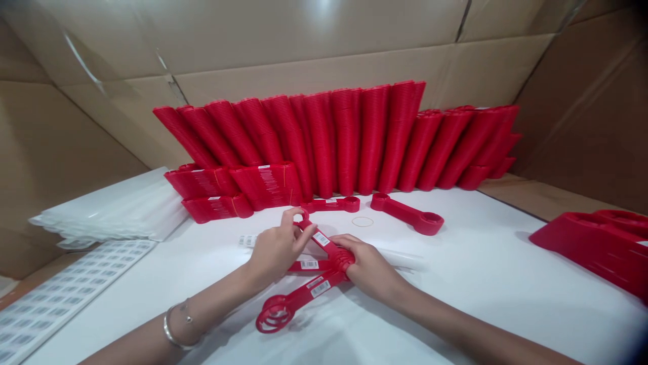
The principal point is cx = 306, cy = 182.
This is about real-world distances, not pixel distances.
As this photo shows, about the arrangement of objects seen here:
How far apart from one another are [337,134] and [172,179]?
0.417m

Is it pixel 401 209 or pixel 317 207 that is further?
pixel 317 207

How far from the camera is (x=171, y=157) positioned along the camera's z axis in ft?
1.891

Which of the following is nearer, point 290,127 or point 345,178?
point 290,127

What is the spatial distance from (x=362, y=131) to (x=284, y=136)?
18.0 centimetres

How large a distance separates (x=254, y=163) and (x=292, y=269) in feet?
0.985

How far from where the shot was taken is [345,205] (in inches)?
15.78

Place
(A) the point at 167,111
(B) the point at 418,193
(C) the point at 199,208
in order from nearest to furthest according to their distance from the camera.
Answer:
(A) the point at 167,111 → (C) the point at 199,208 → (B) the point at 418,193

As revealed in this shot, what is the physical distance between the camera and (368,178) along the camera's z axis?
44.1cm

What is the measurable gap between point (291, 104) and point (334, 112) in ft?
0.311

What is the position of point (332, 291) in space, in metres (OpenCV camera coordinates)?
(0.038, 0.212, 0.234)

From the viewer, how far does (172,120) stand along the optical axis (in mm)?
333

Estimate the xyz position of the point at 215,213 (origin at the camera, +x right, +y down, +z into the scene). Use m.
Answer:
(-0.239, 0.107, 0.416)

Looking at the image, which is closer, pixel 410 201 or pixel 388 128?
pixel 388 128

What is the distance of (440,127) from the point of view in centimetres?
36.6

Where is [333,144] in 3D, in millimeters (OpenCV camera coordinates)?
(65, -122, 396)

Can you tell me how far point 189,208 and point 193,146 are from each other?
0.198m

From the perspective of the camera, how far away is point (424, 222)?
30.0cm

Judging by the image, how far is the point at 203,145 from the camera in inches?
14.72

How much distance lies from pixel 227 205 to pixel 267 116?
298mm

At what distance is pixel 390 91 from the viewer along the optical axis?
325mm

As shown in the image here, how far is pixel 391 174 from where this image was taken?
16.80 inches

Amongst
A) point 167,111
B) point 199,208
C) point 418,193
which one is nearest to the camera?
point 167,111
